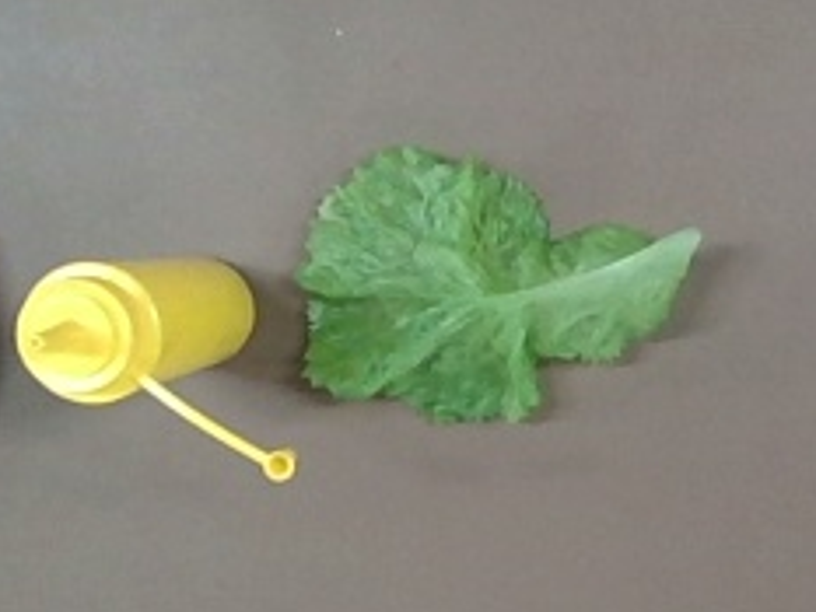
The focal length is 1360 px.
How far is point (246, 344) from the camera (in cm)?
59.2
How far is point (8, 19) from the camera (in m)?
0.575
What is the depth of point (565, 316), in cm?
56.6
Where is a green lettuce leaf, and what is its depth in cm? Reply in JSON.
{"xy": [439, 281], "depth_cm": 56.8}
